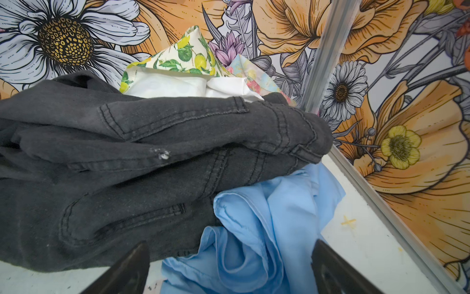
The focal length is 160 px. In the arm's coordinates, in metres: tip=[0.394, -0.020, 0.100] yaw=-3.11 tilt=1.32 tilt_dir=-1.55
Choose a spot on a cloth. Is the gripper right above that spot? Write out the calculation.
Cloth: pixel (253, 255)
Going straight down, the gripper lands at: (227, 279)
Gap right in the image ≈ 0.021 m
Gap up in the image ≈ 0.011 m
Image right, in the arm's axes = (cos(yaw), sin(yaw)) = (cos(-3.11), sin(-3.11)) = (-1.000, -0.032)
Image up, in the arm's axes = (-sin(yaw), cos(yaw)) = (0.032, -1.000)
Move = gap right × image right + gap up × image up = 0.021 × (-1.000, -0.032) + 0.011 × (0.032, -1.000) = (-0.021, -0.012) m
Goal = tip + move = (0.394, -0.020) + (-0.021, -0.012) = (0.373, -0.032) m
Distance to move = √((-0.021)² + (-0.012)²) = 0.024 m
Lined up (within 0.02 m)? 0.024 ≥ 0.02, so no
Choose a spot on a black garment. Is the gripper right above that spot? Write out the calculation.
Black garment: pixel (116, 166)
Going straight down, the gripper lands at: (227, 279)
Gap right in the image ≈ -0.083 m
Gap up in the image ≈ 0.049 m
Image right, in the arm's axes = (cos(yaw), sin(yaw)) = (cos(-3.11), sin(-3.11)) = (-1.000, -0.032)
Image up, in the arm's axes = (-sin(yaw), cos(yaw)) = (0.032, -1.000)
Move = gap right × image right + gap up × image up = -0.083 × (-1.000, -0.032) + 0.049 × (0.032, -1.000) = (0.085, -0.046) m
Goal = tip + move = (0.394, -0.020) + (0.085, -0.046) = (0.479, -0.066) m
Distance to move = √(0.085² + (-0.046)²) = 0.097 m
Lined up (within 0.02 m)? 0.097 ≥ 0.02, so no
